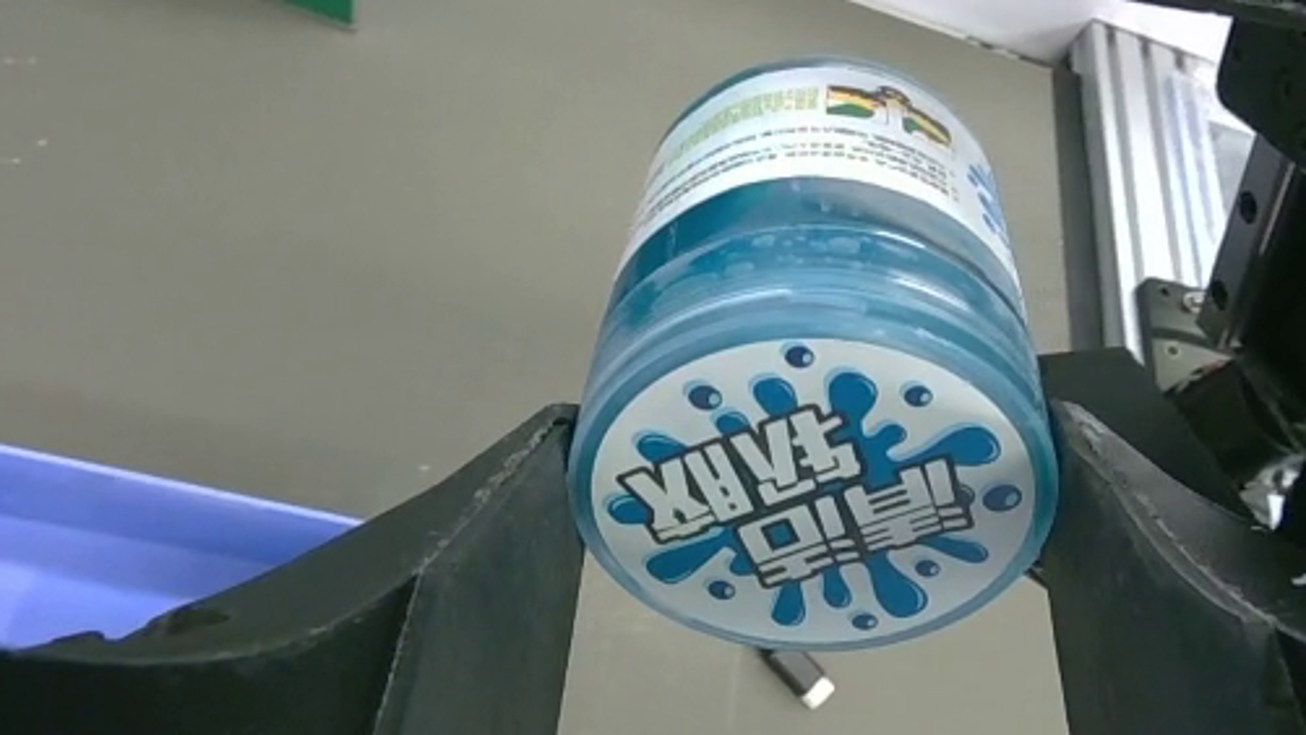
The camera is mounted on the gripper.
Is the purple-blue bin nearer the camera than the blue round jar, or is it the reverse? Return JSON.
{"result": "blue round jar"}
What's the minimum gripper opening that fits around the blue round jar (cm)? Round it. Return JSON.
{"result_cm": 6}
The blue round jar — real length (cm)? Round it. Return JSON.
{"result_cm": 9}
